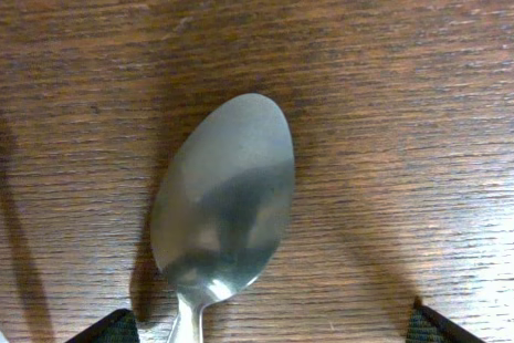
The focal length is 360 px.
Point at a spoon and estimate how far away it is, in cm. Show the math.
Position in the image: (226, 191)
Edges: (151, 218), (262, 270)
Size in pixels = √((262 - 151)² + (270 - 218)²) = 123 px
Actual size ≈ 2.8 cm
Depth = focal length · actual size / size in pixels = 360 · 2.8 / 123 = 8.2 cm
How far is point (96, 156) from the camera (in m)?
0.083
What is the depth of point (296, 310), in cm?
9.7
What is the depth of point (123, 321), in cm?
8.7
